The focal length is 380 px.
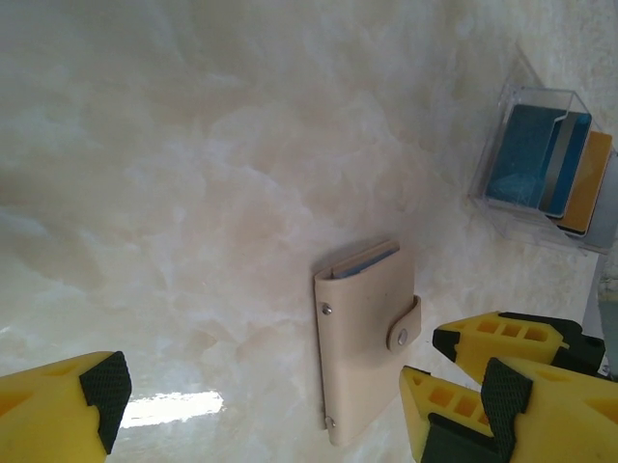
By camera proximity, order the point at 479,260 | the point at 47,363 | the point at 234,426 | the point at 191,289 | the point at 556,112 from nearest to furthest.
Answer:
the point at 47,363 → the point at 191,289 → the point at 234,426 → the point at 556,112 → the point at 479,260

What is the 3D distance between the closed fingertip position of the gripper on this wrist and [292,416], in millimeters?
130

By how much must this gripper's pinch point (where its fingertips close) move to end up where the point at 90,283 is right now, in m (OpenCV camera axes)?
(-0.073, -0.018, 0.035)

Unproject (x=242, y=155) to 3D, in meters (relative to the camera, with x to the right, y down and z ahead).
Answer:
(-0.025, -0.033, 0.161)

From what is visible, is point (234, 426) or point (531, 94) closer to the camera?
point (234, 426)

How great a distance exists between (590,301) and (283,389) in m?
0.705

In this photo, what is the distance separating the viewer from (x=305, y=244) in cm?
19.3

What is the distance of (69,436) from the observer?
2.82 inches

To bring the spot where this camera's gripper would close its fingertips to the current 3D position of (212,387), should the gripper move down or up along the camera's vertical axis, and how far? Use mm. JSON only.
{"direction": "down", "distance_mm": 34}

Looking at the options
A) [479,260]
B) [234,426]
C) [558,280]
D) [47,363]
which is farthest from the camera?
[558,280]

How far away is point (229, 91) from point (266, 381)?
13.7 centimetres

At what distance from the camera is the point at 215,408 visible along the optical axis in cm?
17.2

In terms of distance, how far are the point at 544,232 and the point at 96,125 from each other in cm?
33.0

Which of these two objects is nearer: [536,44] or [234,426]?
[234,426]

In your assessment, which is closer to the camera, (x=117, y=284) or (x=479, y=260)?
(x=117, y=284)

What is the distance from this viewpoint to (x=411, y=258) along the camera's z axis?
0.237m

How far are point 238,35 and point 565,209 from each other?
267 mm

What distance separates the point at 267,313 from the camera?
0.602 feet

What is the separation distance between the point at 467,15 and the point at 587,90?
0.318 meters

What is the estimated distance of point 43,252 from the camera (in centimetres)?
11.9

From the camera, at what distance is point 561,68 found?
39.4 centimetres

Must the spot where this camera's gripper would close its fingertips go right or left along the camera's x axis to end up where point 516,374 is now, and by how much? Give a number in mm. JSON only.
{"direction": "right", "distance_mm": 44}

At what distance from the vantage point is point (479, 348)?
201 mm

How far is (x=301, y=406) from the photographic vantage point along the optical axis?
0.689 feet

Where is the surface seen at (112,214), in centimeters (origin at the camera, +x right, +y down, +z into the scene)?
(-6.6, -0.7, 13.0)

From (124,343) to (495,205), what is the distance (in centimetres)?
27.6

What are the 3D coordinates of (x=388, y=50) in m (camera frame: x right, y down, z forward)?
(0.048, -0.103, 0.211)
